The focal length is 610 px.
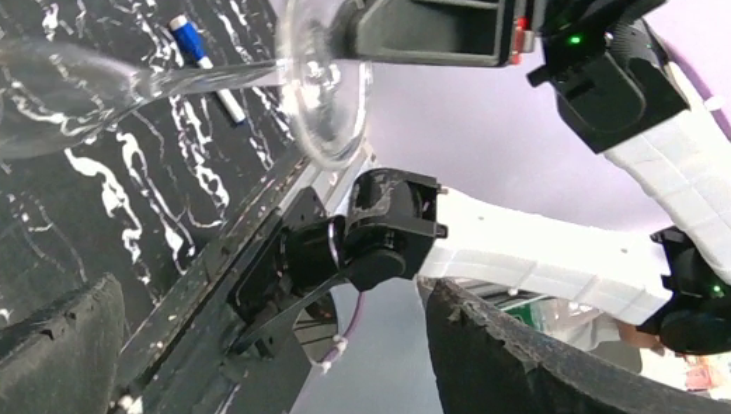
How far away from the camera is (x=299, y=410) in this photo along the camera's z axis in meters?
0.524

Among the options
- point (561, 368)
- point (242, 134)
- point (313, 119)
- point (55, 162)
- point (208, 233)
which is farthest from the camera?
point (242, 134)

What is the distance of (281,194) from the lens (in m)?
0.601

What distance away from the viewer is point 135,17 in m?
0.470

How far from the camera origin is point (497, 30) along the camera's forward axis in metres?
0.264

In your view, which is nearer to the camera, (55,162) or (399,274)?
(55,162)

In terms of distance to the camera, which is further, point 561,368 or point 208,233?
point 208,233

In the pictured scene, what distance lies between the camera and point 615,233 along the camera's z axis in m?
0.540

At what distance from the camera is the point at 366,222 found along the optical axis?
48.3 centimetres

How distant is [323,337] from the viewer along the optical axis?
0.587m

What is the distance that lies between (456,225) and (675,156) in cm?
15.8

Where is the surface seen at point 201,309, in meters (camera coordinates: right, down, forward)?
(-0.126, 0.079, 0.452)

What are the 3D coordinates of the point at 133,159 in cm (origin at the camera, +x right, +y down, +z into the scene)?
(-16.9, -3.5, 42.6)

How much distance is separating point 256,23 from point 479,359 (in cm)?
60.3

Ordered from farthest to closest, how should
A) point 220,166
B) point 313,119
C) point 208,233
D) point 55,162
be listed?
point 220,166, point 208,233, point 55,162, point 313,119

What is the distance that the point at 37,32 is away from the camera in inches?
14.79

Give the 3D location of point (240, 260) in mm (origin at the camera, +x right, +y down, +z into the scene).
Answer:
(-108, 46, 512)

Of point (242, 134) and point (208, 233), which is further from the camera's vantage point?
point (242, 134)

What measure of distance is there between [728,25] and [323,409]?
0.550 metres

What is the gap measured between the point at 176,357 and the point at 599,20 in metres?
0.337

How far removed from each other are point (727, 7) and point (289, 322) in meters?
0.525

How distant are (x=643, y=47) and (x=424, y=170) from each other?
47.4 centimetres

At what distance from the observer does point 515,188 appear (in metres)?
0.817
